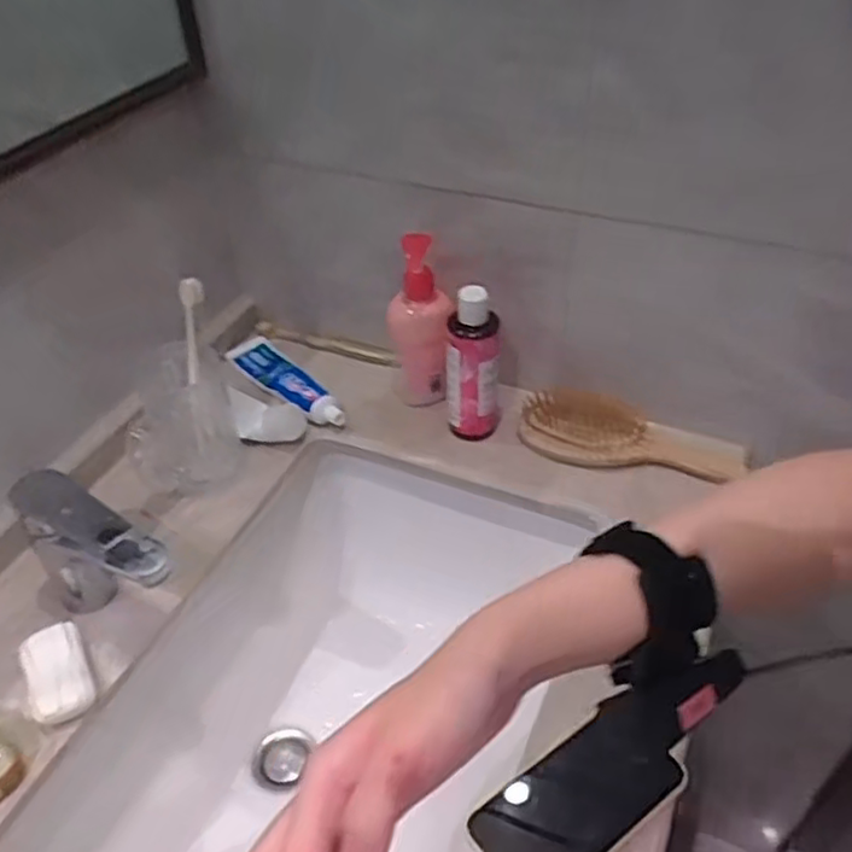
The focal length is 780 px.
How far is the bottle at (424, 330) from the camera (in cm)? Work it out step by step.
Edges: (427, 233), (410, 404)
Actual size ≈ 17.4 cm
Apparent size = √((427 − 410)² + (404 − 233)²) = 172 px
Depth = focal length × actual size ÷ apparent size = 780 × 17.4 ÷ 172 = 78.9 cm
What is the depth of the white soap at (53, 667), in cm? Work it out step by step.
Edges: (44, 628), (70, 721)
Actual size ≈ 7.5 cm
Apparent size = √((70 − 44)² + (721 − 628)²) = 97 px
Depth = focal length × actual size ÷ apparent size = 780 × 7.5 ÷ 97 = 60.3 cm
